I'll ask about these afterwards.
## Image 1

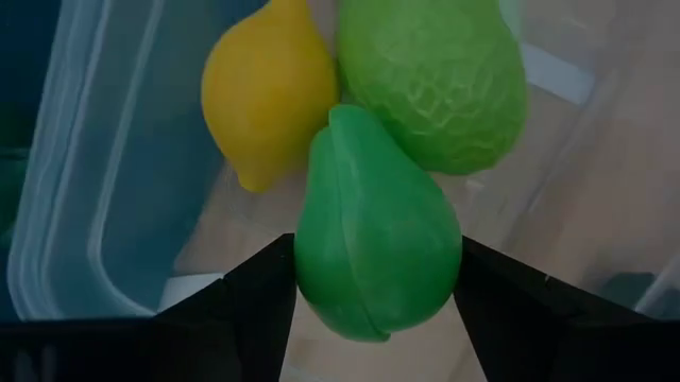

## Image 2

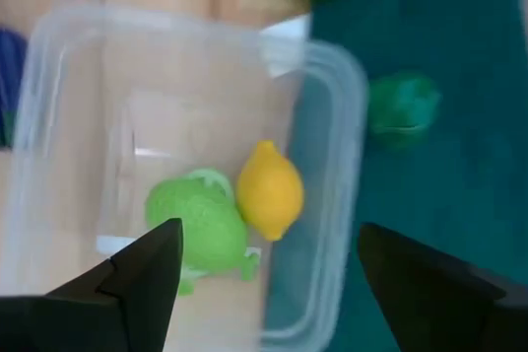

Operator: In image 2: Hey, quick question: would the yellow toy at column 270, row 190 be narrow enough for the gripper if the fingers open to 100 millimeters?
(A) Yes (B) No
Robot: A
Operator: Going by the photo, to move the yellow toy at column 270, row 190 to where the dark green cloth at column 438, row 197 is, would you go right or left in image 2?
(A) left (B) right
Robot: B
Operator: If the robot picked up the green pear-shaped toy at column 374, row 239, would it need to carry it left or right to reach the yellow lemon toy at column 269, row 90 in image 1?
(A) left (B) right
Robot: A
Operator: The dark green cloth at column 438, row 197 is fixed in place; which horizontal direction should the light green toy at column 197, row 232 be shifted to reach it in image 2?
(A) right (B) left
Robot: A
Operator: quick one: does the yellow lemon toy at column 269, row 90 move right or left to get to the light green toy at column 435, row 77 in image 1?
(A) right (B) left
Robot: A
